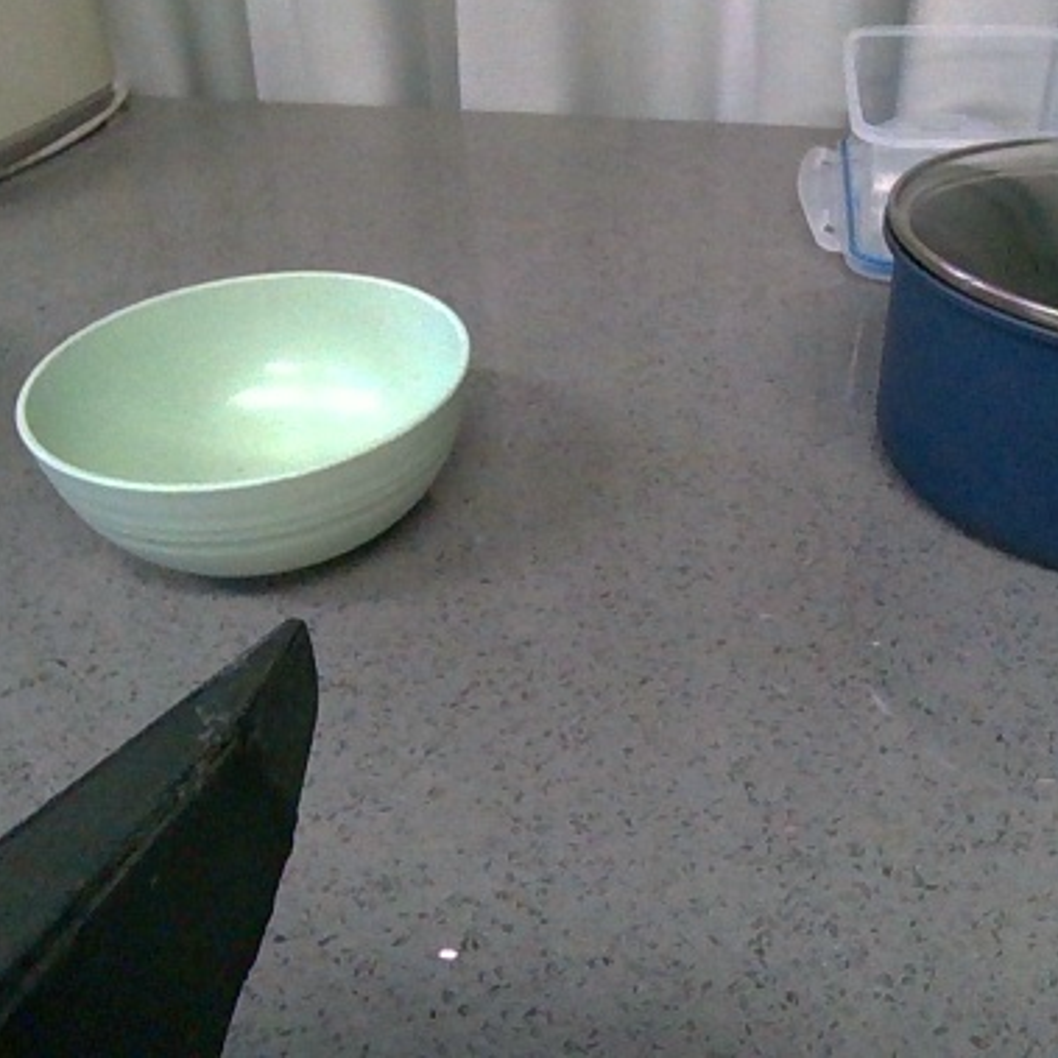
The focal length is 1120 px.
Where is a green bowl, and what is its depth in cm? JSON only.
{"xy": [247, 422], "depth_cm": 40.4}
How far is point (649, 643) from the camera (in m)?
0.328
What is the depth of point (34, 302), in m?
0.520
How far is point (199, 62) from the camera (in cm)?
81.7
